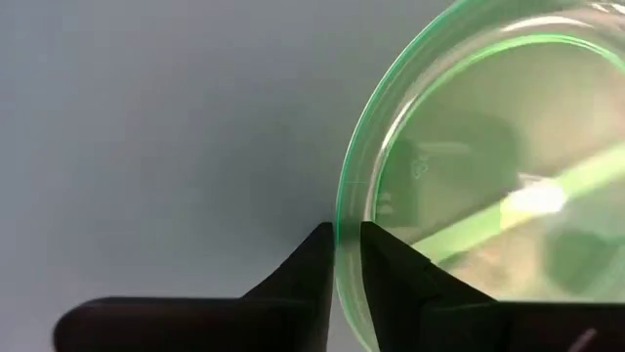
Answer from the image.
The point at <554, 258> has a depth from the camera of 122 mm.
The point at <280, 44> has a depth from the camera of 95 mm.
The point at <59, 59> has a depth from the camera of 84 mm.
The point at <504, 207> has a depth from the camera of 114 mm.
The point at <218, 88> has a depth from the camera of 94 mm.
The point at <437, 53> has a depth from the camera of 100 mm.
